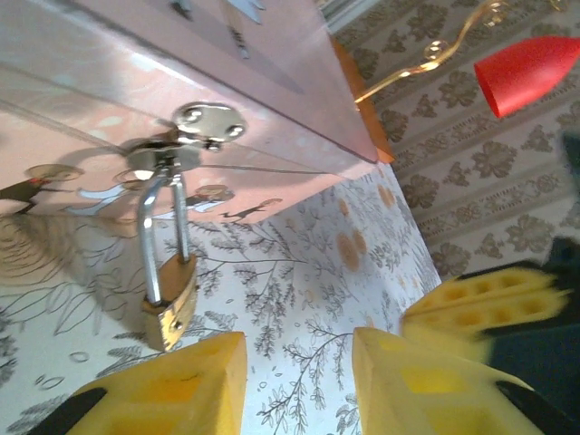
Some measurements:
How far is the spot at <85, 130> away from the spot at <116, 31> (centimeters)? 2.9
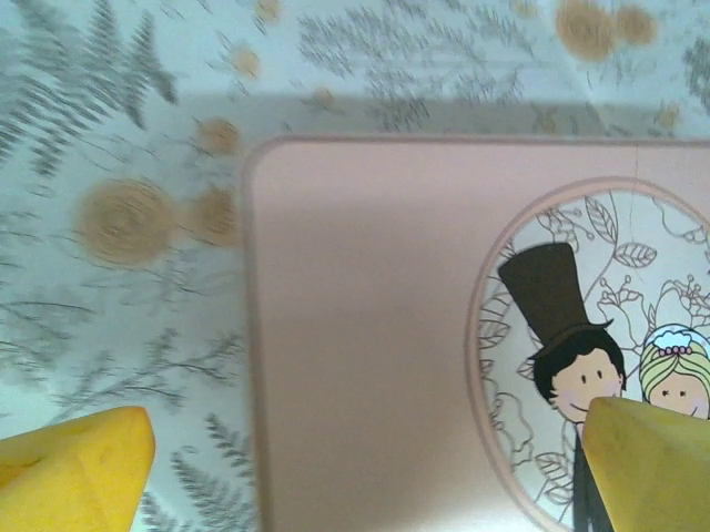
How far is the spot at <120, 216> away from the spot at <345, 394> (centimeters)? 13.8
